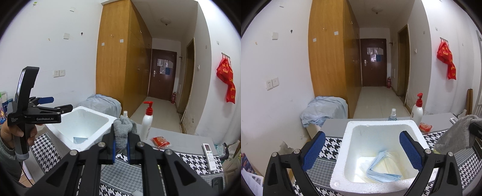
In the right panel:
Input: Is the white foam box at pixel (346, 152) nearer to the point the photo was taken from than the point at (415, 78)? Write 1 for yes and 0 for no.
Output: 1
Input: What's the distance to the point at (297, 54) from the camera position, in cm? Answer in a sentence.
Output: Looking through the camera, the point at (297, 54) is about 88.4 cm away.
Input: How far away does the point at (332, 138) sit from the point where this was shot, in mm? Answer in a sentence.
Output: The distance from the camera to the point at (332, 138) is 394 mm.
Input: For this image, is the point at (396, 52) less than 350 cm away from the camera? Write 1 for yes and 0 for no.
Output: 1
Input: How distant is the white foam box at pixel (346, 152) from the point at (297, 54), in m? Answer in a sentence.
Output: The distance separating the point at (297, 54) and the white foam box at pixel (346, 152) is roughly 1.348 m.
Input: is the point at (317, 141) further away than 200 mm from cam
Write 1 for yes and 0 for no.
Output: 0
